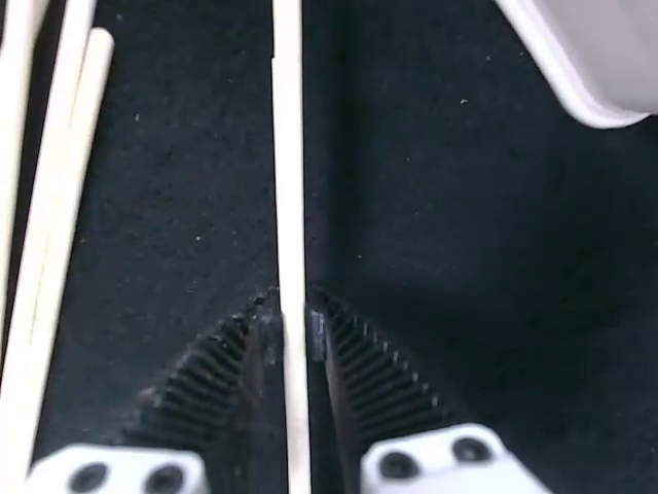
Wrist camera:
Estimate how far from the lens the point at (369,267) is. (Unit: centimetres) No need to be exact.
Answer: 14 cm
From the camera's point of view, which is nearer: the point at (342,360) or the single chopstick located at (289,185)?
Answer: the point at (342,360)
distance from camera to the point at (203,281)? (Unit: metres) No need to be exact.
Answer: 0.14 m
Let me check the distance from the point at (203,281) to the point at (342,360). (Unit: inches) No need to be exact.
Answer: 2 in
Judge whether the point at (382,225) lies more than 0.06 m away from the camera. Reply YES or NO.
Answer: YES
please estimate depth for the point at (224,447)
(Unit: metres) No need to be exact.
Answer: 0.08 m
